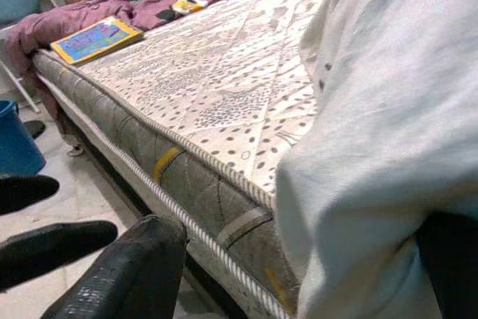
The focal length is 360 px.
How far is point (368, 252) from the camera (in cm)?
8.8
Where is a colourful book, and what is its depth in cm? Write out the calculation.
Location: (92, 40)
Edges: (60, 56), (130, 26)
Span in pixels = √((130 - 60)² + (56 - 26)²) = 76 px
Physical span ≈ 17.8 cm
Distance from the camera = focal length × physical span / span in pixels = 360 × 17.8 / 76 = 84.3 cm
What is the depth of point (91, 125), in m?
0.64
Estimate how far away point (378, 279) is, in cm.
9.8
